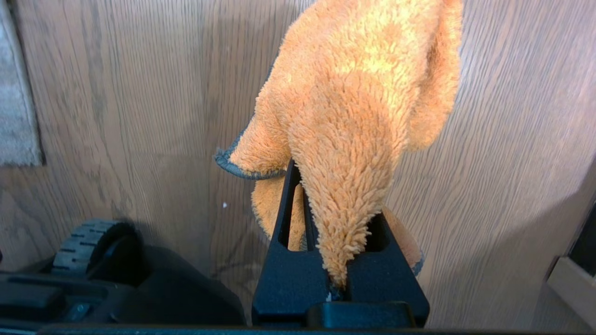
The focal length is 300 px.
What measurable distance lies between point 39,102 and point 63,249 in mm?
238

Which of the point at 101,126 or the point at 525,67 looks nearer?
the point at 525,67

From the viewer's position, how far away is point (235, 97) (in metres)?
0.454

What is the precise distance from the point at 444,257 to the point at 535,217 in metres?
0.156

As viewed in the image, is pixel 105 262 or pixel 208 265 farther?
pixel 208 265

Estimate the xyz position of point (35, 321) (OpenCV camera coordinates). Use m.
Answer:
(-0.288, 0.170, 0.324)

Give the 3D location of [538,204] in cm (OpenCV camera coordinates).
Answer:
(38.3, 6.1, 46.8)

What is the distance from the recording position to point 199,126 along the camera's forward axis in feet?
1.546

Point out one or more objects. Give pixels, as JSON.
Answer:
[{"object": "fuzzy orange cloth", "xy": [363, 93]}]

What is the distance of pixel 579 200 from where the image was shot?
18.12 inches

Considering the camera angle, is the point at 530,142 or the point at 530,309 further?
the point at 530,309

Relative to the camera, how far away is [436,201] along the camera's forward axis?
481 millimetres

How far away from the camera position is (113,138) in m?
0.486

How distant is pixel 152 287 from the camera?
0.443 meters

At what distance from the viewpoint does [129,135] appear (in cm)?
48.2

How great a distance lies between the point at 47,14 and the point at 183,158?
275 mm

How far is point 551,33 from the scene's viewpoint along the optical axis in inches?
15.23

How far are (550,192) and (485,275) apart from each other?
17.6cm
